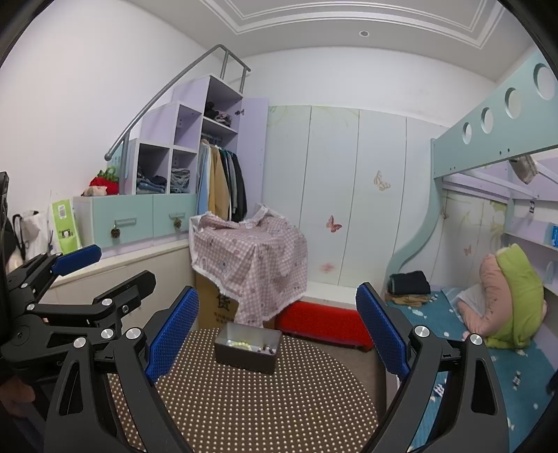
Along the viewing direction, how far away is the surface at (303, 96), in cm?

160 cm

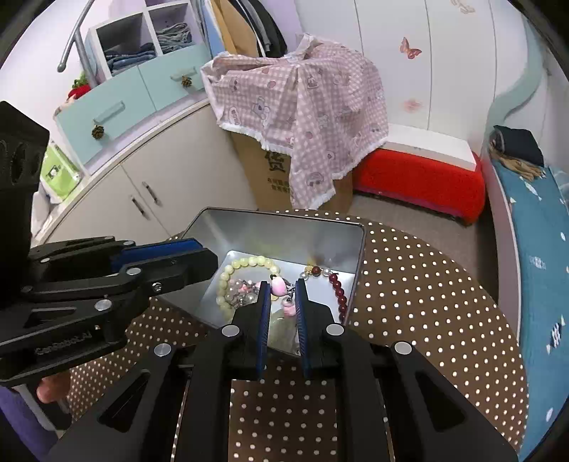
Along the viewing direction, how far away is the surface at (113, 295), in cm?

6 cm

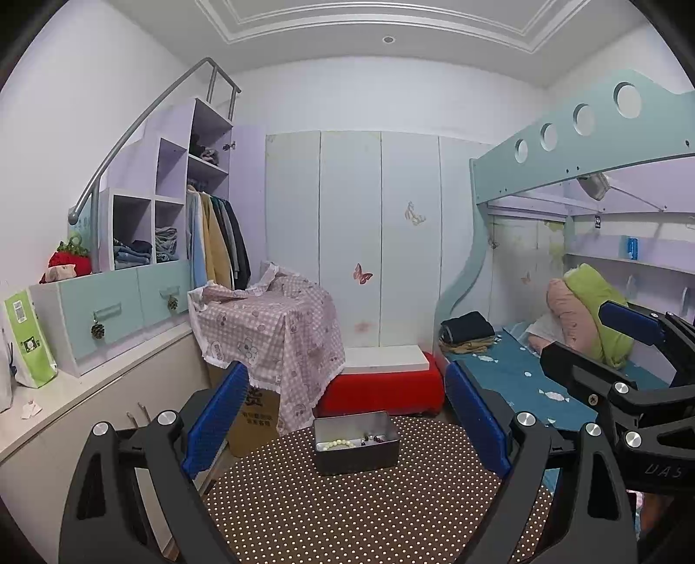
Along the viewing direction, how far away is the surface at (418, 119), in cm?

155 cm

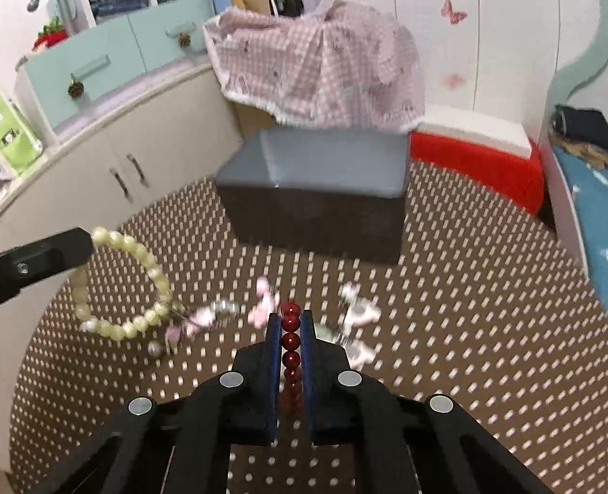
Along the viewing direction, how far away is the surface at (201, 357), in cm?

18 cm

